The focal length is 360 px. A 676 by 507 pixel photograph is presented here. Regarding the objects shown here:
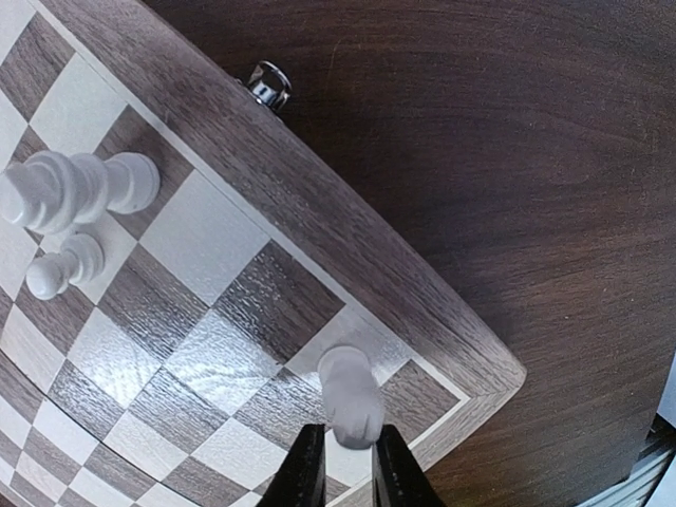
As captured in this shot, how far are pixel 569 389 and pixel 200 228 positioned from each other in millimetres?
200

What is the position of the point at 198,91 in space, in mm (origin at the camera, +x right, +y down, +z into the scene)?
(-42, -46, 90)

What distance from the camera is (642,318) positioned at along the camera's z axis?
160 millimetres

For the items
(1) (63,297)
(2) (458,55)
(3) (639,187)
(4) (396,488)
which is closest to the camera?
(4) (396,488)

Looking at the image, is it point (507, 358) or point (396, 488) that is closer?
point (396, 488)

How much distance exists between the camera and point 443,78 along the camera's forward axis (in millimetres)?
120

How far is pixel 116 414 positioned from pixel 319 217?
0.110 m

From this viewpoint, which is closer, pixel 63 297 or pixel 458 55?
pixel 63 297

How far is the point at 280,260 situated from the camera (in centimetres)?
10.4

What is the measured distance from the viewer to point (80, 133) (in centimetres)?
8.8

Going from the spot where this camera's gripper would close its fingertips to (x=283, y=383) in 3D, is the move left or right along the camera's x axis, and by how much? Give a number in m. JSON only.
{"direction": "left", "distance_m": 0.022}

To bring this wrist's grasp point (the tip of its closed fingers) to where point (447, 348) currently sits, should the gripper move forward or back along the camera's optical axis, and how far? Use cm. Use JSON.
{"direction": "forward", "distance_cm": 2.6}

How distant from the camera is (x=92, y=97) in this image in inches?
3.37

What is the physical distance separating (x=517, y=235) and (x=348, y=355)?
0.281 ft

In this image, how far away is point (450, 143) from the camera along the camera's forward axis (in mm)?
126

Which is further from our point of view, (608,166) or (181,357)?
(608,166)

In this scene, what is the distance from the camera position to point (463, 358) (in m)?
0.120

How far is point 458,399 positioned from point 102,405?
138 mm

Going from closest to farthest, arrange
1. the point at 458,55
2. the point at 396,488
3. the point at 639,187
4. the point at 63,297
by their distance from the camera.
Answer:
the point at 396,488
the point at 63,297
the point at 458,55
the point at 639,187

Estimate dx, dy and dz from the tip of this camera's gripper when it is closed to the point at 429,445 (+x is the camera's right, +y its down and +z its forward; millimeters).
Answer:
(33, 24, 36)

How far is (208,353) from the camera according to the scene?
108 mm

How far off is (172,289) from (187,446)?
66 millimetres

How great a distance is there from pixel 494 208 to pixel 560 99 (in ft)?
0.195

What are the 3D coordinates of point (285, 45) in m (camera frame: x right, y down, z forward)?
(-0.020, -0.072, 0.112)

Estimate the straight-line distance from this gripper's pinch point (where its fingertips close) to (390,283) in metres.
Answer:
0.049

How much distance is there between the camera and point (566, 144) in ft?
0.429

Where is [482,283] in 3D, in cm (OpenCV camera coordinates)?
(5.7, 1.4, 14.1)
